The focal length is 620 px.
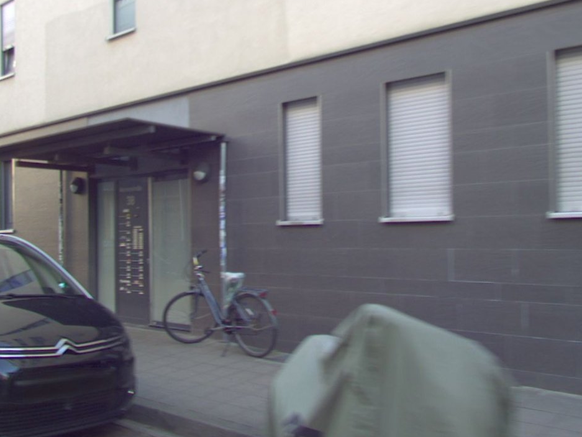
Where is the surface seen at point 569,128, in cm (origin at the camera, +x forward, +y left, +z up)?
(541, -236, 74)

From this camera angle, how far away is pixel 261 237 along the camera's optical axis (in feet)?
24.2

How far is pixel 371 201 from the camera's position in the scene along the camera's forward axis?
6480 mm

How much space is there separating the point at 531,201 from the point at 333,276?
7.13ft

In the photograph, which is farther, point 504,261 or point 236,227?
point 236,227

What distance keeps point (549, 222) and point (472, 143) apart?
3.16ft

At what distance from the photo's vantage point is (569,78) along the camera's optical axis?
17.8 ft

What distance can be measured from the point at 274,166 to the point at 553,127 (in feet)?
9.98

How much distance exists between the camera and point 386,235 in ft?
20.9

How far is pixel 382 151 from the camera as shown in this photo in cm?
642

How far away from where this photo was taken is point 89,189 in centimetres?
971

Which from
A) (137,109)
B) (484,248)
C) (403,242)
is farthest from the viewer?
(137,109)

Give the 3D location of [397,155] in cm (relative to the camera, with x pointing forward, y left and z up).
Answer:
(641, -109, 63)

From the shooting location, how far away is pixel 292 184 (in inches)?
286

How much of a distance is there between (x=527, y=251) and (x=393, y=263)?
1316mm

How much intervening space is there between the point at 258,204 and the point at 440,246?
2.34 meters

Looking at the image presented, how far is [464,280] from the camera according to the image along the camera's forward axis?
5866 millimetres

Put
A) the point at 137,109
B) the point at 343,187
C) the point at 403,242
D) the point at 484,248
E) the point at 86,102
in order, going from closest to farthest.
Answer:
the point at 484,248 → the point at 403,242 → the point at 343,187 → the point at 137,109 → the point at 86,102

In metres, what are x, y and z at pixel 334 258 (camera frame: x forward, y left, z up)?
(6.76, -0.47, -0.42)

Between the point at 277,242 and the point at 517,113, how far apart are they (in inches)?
116

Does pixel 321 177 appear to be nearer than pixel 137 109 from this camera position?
Yes

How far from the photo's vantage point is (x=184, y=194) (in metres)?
8.50

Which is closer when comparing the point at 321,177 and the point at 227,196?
the point at 321,177
